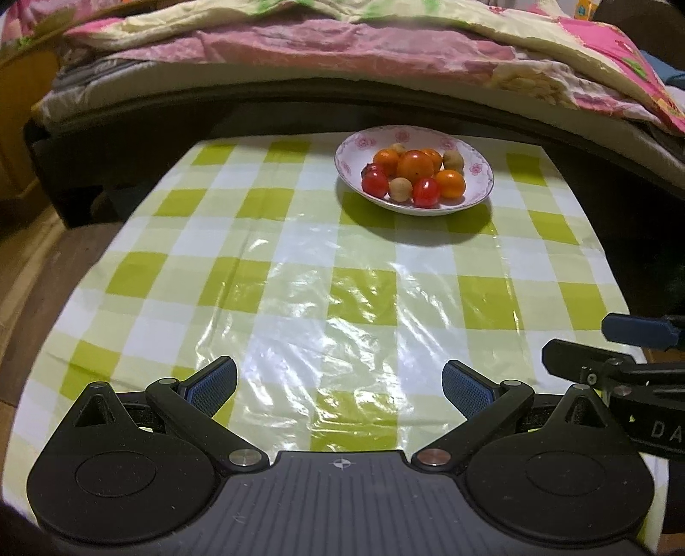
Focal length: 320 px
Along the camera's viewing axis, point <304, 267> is 28 cm out.
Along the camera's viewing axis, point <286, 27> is 33 cm out.
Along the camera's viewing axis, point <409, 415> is 20 cm out.
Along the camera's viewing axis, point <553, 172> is 38 cm out.
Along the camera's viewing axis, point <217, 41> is 32 cm out.
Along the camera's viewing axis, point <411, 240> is 30 cm out.
